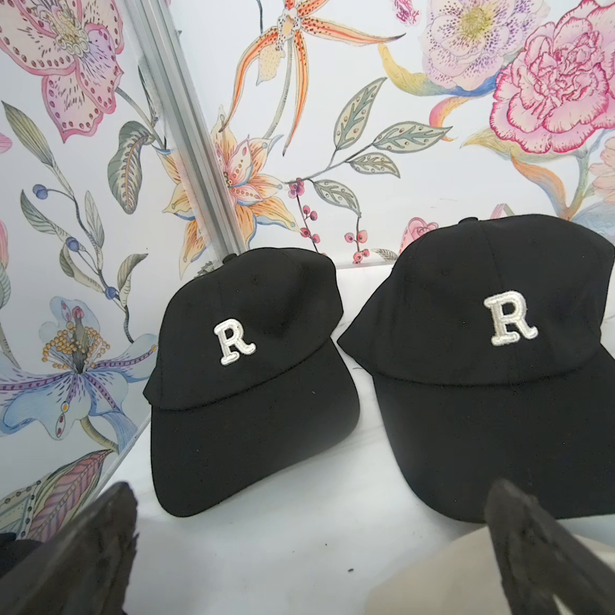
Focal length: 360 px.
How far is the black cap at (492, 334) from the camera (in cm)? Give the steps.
Real size: about 18.9 cm
Edge pixels: (450, 226), (563, 517)
Size in pixels = sqrt((563 - 450)^2 + (517 - 226)^2) = 312 px
Depth = focal length * real size / size in pixels = 360 * 18.9 / 312 = 21.8 cm
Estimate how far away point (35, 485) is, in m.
0.29
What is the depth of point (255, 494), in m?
0.24
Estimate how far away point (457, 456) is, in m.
0.21
